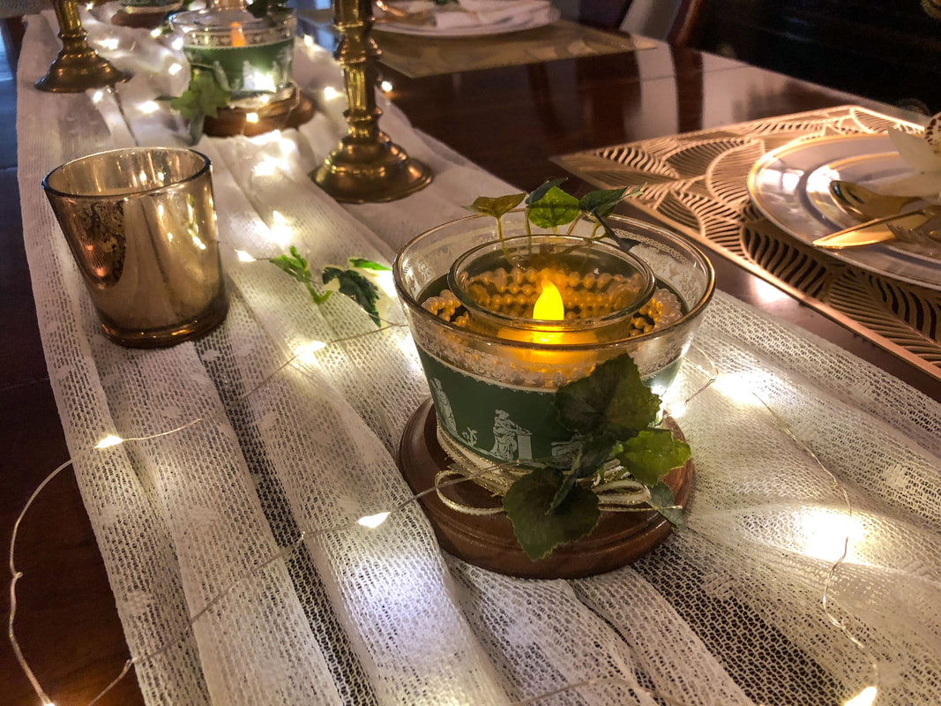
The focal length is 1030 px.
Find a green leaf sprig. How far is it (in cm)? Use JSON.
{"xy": [600, 442], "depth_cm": 36.0}
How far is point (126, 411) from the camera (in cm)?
47.8
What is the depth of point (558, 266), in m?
0.431
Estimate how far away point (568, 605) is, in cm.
37.5
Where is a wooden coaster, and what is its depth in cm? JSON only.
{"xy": [497, 528], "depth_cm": 39.4}
